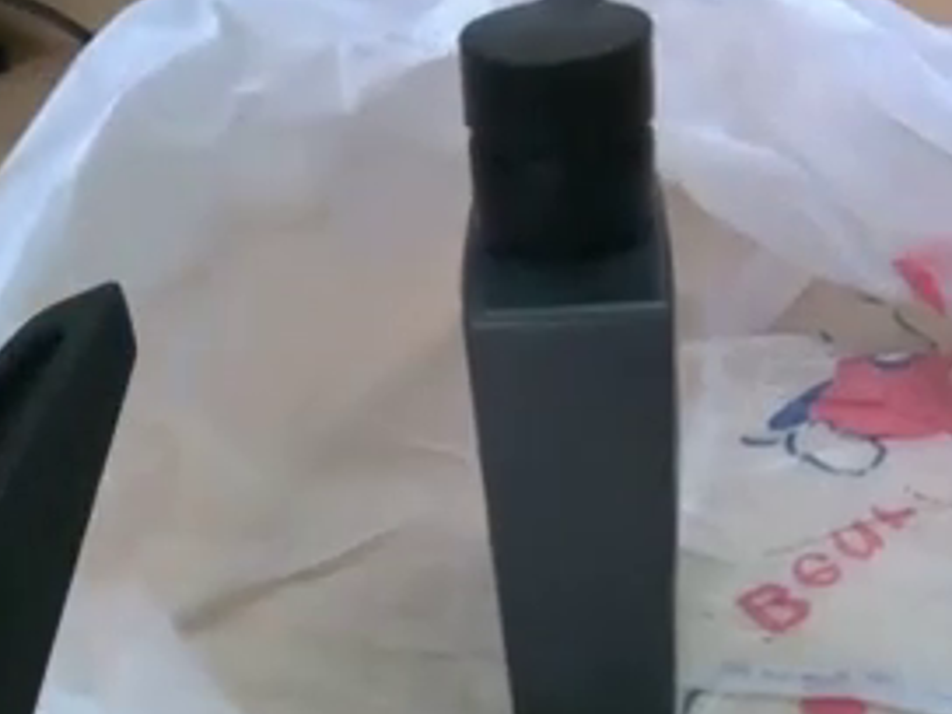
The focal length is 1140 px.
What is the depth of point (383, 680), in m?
0.250
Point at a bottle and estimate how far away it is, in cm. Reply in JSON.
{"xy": [568, 264], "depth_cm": 19.0}
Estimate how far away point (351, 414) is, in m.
0.323
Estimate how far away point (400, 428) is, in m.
0.324
